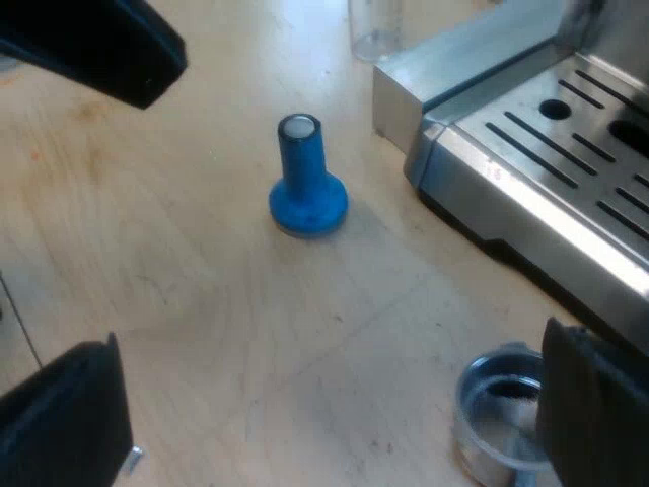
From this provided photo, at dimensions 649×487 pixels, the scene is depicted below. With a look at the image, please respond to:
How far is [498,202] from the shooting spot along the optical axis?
0.339 meters

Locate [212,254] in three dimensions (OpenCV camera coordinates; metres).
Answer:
(-0.074, 0.000, 0.381)

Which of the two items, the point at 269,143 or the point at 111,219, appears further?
the point at 269,143

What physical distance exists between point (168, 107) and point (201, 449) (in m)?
0.271

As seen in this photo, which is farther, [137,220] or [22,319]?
[137,220]

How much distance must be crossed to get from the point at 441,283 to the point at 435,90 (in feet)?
0.405

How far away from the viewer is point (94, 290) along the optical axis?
0.367 meters

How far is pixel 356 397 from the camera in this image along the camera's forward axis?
31.9 centimetres

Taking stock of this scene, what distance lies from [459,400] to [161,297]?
18.2 centimetres

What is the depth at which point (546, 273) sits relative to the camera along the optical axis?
0.336 meters

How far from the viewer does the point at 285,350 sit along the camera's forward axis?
0.337 meters

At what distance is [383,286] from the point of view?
36.1 centimetres

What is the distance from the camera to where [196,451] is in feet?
0.999

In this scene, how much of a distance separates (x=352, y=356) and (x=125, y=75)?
20.6cm

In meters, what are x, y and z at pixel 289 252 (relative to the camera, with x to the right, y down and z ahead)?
(-0.027, -0.001, 0.379)

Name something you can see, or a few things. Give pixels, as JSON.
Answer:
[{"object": "measuring glass", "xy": [375, 25]}]

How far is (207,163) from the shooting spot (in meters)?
0.430

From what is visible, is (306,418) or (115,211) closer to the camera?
(306,418)
